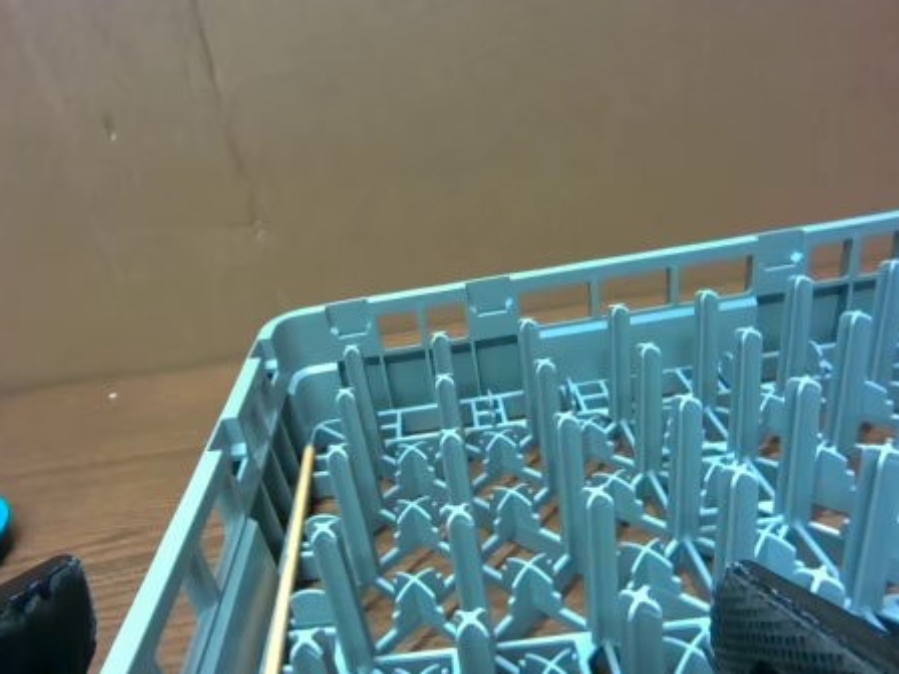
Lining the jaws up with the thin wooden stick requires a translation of 5.6cm left and 16.7cm down.
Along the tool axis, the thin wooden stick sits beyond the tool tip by 14.3cm.
